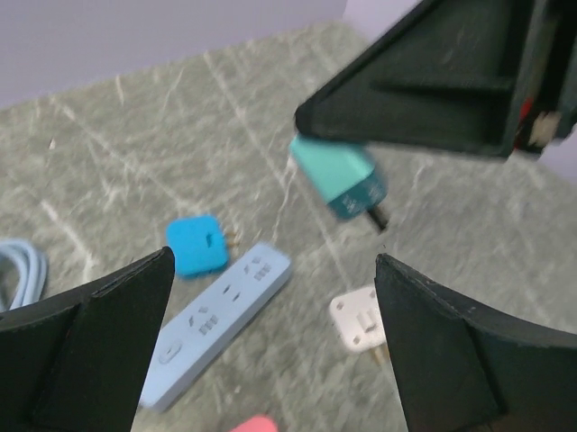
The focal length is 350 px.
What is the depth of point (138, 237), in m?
0.37
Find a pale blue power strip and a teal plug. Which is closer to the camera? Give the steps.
Pale blue power strip: at (195, 337), depth ≈ 29.4 cm
Teal plug: at (341, 170), depth ≈ 15.0 cm
Comparison: 15.0 < 29.4
Answer: teal plug
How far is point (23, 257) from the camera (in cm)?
32.3
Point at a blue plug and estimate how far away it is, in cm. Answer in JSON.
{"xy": [195, 238], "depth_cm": 36.5}
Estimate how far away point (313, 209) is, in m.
0.44
